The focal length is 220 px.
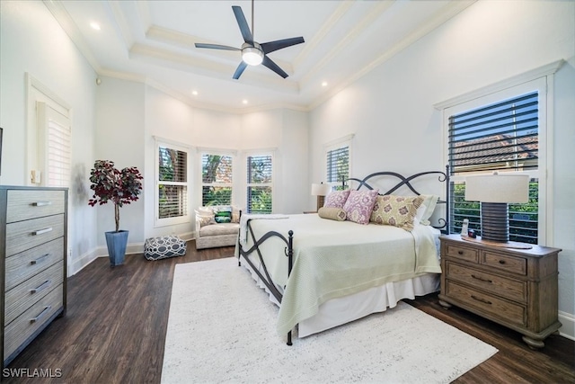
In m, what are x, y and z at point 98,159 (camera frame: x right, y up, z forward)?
(-3.44, 0.59, 4.04)

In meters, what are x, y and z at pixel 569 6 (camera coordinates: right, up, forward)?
(2.38, 1.56, 1.87)

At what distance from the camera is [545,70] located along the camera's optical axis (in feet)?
6.46

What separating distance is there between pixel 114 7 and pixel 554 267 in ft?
17.9

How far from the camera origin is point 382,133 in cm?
366

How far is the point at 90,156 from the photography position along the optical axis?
12.6 ft

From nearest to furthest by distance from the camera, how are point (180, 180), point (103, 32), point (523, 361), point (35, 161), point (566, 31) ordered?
point (523, 361), point (566, 31), point (35, 161), point (103, 32), point (180, 180)

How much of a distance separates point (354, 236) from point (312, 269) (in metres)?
0.59

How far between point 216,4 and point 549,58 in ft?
12.3

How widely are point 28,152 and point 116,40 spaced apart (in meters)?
2.11

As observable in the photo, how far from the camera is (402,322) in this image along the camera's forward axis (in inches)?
80.3

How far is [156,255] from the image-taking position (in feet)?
12.8

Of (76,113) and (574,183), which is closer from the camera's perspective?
(574,183)

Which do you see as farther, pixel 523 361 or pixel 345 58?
pixel 345 58

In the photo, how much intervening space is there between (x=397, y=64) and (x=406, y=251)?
2.85m

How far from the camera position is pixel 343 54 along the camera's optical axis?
3670 mm

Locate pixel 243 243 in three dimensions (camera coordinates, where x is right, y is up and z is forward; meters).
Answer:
(-0.64, -0.75, 3.25)

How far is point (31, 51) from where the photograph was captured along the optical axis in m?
2.36

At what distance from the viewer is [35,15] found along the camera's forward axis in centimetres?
242

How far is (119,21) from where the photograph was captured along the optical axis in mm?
3117

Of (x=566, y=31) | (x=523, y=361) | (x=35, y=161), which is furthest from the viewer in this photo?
(x=35, y=161)

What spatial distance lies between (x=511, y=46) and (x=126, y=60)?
5.30 meters

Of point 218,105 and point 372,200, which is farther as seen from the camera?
point 218,105
